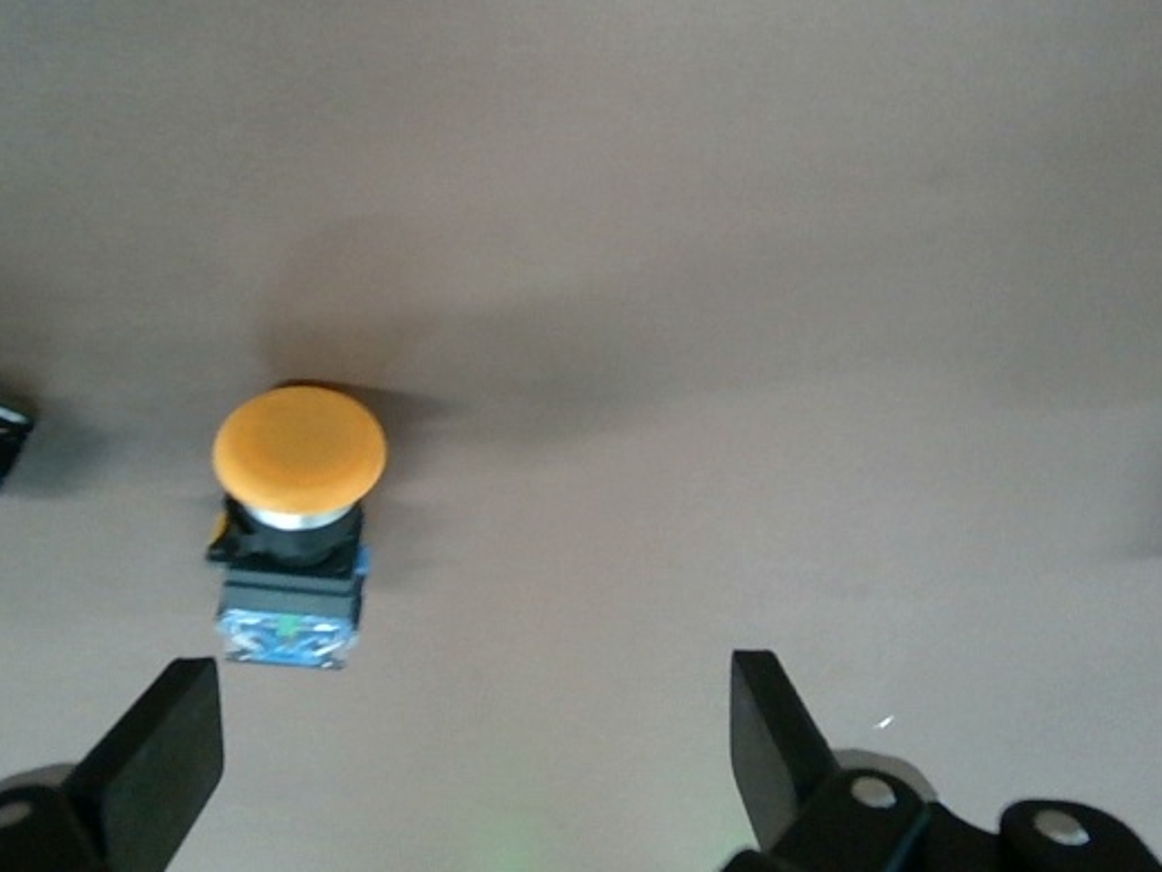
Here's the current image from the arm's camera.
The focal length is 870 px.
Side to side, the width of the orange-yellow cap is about 0.039 meters.
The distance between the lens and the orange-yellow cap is 0.202 meters.
